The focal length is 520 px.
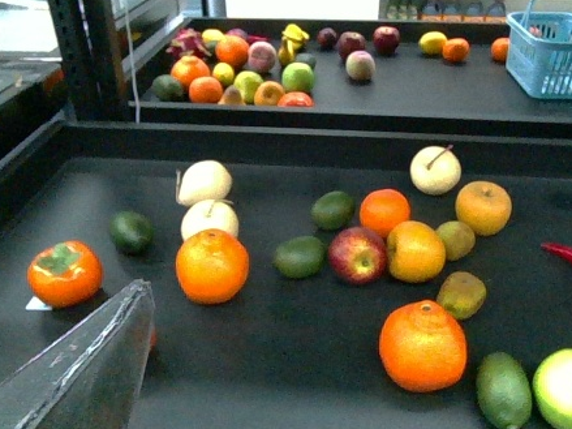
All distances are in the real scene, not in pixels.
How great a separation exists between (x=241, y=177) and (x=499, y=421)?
0.605 m

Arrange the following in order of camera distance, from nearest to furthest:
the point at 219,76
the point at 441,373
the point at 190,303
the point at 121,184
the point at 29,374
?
the point at 29,374 < the point at 441,373 < the point at 190,303 < the point at 121,184 < the point at 219,76

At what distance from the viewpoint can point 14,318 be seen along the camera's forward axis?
69.9 cm

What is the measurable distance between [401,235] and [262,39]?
116.0 cm

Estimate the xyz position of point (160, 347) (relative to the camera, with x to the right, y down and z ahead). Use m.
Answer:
(-0.151, 0.161, 0.649)

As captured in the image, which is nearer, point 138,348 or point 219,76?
point 138,348

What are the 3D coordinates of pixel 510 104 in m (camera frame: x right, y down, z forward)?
(0.564, -0.275, 1.258)

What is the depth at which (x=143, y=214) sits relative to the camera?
0.880 metres

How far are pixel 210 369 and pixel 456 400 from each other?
28.0 centimetres

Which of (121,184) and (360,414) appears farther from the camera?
(121,184)

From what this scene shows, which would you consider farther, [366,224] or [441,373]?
[366,224]

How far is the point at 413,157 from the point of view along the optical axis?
0.971 metres

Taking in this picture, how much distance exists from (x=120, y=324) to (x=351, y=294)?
25.06 inches

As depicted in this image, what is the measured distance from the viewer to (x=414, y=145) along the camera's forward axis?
958mm

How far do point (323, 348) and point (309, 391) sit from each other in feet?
0.199

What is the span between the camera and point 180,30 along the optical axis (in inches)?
63.92

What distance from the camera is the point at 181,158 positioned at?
1.021 metres

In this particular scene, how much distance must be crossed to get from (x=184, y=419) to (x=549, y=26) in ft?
4.960

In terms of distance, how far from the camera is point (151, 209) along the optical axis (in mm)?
890

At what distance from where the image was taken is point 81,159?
1035mm

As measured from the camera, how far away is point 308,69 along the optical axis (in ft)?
4.352

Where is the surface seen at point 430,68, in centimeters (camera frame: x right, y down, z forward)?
(42.3, -42.7, 147.3)

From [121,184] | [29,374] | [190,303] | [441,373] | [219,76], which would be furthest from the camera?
[219,76]
